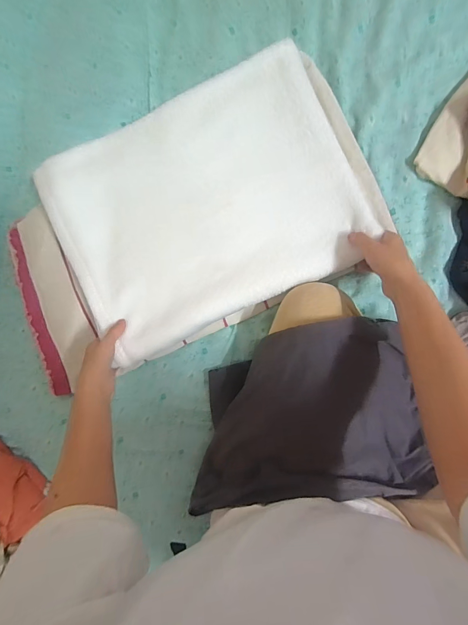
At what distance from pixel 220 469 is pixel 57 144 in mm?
682

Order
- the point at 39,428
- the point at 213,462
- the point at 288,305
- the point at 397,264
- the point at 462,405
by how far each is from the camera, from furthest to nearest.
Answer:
1. the point at 39,428
2. the point at 213,462
3. the point at 288,305
4. the point at 397,264
5. the point at 462,405

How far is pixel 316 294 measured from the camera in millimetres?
483

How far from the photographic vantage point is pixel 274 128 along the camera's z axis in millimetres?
521

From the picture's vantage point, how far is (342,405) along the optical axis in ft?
1.491

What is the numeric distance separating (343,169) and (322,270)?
16.3cm

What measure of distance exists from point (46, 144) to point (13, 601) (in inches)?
27.69

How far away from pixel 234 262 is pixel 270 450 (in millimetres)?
297

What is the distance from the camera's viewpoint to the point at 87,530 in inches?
12.97

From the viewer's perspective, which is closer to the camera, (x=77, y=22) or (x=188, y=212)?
(x=188, y=212)

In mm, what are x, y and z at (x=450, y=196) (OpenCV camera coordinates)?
(353, -188, 517)

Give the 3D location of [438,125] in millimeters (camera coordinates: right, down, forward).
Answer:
(333, -304, 516)

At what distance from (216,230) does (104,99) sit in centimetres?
36.4

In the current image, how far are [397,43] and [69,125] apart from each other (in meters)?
0.611

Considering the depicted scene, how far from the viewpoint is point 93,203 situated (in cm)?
55.7

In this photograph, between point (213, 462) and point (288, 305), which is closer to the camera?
point (288, 305)

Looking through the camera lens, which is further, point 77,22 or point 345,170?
point 77,22

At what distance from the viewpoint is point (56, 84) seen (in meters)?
0.639

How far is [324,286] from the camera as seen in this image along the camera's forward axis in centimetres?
48.8

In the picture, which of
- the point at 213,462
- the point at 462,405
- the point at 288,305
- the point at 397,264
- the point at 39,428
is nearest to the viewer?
the point at 462,405

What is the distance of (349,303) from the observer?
0.494m

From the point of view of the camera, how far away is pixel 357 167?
53.5 centimetres

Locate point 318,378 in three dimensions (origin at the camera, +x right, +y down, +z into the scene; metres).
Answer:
(0.119, 0.093, 0.448)
